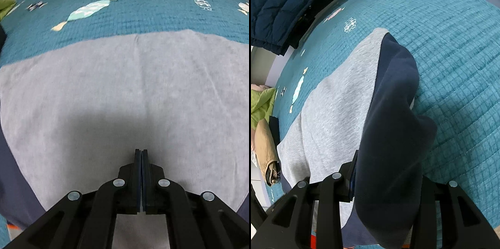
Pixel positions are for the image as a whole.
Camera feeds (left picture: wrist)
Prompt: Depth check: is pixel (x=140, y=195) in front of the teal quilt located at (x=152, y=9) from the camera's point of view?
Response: Yes.

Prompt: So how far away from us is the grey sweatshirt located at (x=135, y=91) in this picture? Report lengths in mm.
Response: 131 mm.

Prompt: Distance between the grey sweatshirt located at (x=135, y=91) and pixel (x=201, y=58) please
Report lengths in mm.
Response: 85 mm.

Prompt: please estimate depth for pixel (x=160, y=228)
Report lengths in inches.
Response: 4.1 in.

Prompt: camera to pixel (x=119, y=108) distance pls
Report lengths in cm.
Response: 13.0 cm.

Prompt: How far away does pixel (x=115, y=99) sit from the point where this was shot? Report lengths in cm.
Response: 13.2 cm.

